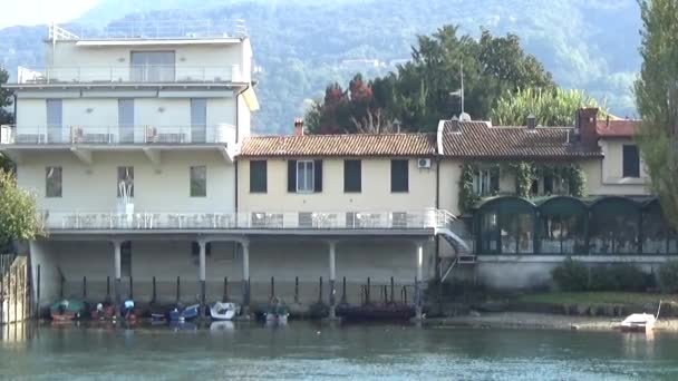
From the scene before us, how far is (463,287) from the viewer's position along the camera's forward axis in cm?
6744

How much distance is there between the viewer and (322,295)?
68.0 m

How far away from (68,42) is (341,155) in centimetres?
1349

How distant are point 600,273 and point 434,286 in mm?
7053

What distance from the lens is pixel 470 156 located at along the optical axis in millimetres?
68688

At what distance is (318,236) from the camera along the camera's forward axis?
6594 cm

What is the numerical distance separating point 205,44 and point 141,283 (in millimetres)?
11100

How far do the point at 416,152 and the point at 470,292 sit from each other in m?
6.62

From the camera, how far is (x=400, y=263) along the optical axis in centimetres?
6825

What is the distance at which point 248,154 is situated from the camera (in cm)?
6956

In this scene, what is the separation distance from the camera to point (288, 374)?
1912 inches

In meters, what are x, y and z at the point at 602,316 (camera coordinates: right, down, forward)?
(10.36, 4.97, 62.16)

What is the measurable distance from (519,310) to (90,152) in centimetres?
1999

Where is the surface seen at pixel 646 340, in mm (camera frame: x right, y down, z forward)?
(10990, 5365, 56594)

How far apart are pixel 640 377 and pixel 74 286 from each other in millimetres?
30091

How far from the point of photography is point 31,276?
6594 cm

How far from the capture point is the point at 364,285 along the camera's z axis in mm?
68188

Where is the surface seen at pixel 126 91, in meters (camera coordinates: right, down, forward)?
(-9.36, -4.35, 69.69)
